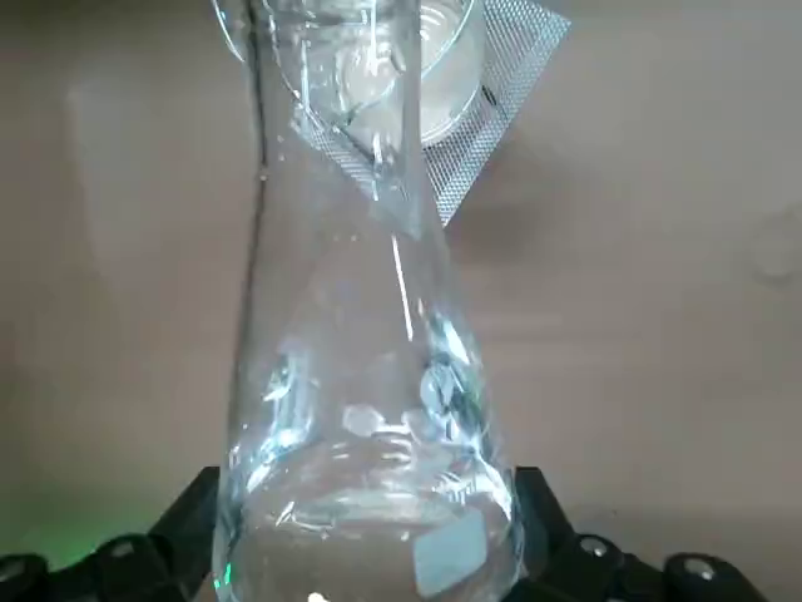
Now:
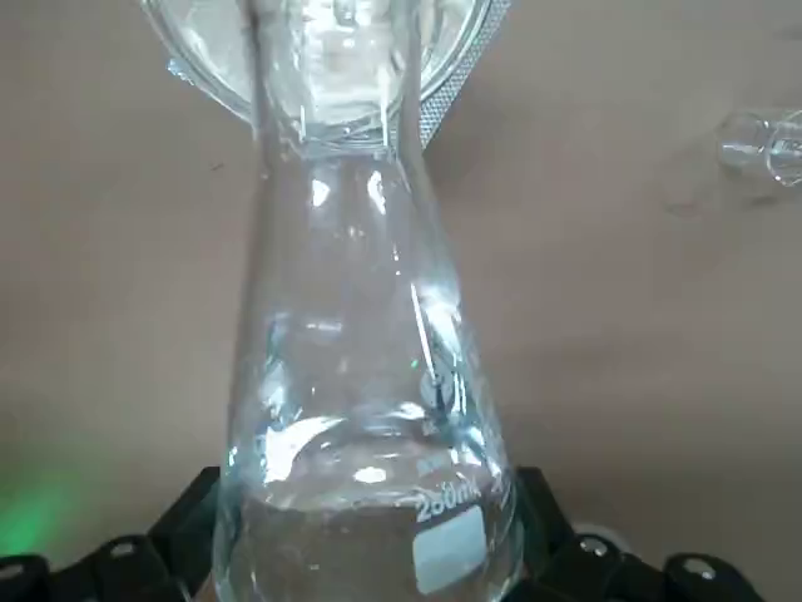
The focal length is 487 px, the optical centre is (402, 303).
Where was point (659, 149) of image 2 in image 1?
[742, 217]
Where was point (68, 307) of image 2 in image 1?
[168, 346]
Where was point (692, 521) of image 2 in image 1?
out of view
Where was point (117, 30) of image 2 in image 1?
[243, 119]
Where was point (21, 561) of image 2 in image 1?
on the gripper
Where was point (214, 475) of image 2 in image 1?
on the gripper
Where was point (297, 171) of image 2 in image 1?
[361, 212]
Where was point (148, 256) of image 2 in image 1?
[239, 303]
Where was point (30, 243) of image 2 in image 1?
[151, 287]
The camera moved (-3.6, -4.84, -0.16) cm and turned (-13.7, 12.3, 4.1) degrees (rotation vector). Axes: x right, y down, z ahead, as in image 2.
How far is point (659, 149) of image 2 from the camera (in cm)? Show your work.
Match in image 1: (742, 217)
Lens distortion: small
With the camera's turn undone = (742, 217) rotated by (13.7, -12.3, -4.1) degrees = (613, 87)
Disparity in y = 87 − 149 = -62 px
Pixels from centre = 87 − 303 = -216 px
Depth = (focal length × move down − pixels from centre × move ahead) ÷ disparity = (487 × (-4.84) − (-216) × (-0.16)) ÷ (-62) = (-2357.08 − 34.56) ÷ (-62) = -2391.64 ÷ (-62) = 38.6 cm
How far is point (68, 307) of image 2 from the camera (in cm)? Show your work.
Match in image 1: (168, 346)
Lens distortion: small
With the camera's turn undone = (168, 346) rotated by (13.7, -12.3, -4.1) degrees = (21, 250)
Disparity in y = 250 − 307 = -57 px
Pixels from centre = 250 − 303 = -53 px
Depth = (focal length × move down − pixels from centre × move ahead) ÷ disparity = (487 × (-4.84) − (-53) × (-0.16)) ÷ (-57) = (-2357.08 − 8.48) ÷ (-57) = -2365.56 ÷ (-57) = 41.5 cm
